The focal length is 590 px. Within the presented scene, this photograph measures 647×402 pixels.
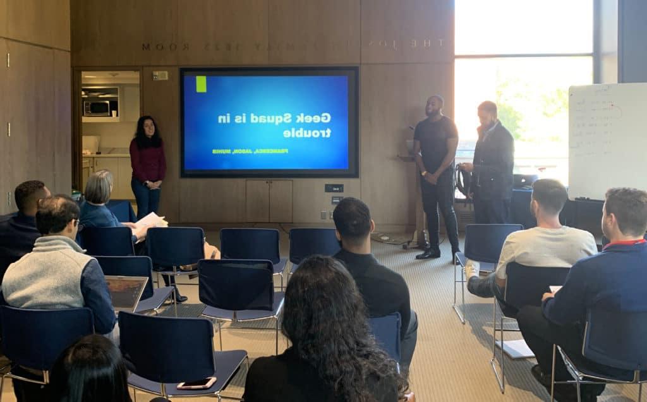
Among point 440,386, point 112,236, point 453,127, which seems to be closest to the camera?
point 440,386

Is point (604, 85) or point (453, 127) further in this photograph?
point (453, 127)

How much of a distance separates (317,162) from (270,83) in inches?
54.4

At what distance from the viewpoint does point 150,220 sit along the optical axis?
5137mm

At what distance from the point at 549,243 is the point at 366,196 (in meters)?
5.67

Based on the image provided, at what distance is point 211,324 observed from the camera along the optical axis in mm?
2426

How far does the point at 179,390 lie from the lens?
2.55 metres

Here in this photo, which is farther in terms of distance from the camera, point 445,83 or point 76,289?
point 445,83

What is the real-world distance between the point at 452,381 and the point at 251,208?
5887 millimetres

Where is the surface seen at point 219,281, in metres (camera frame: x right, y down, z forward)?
(-0.62, 0.48, 3.53)

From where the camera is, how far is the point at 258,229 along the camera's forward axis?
4.69m

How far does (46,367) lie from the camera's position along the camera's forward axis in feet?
8.62

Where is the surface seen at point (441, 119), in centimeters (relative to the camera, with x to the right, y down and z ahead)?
(141, -98, 705)

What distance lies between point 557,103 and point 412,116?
224 centimetres

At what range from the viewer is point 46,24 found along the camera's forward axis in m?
7.64

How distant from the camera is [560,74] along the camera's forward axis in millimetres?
8930

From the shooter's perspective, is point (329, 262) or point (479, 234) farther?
point (479, 234)

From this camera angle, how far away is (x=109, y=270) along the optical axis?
143 inches

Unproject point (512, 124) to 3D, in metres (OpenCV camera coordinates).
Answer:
(2.89, -1.18, 9.06)

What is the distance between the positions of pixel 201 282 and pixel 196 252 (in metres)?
1.06

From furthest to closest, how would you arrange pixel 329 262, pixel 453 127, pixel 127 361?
pixel 453 127, pixel 127 361, pixel 329 262

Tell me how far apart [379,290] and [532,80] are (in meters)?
7.35

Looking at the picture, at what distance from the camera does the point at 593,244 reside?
330 centimetres
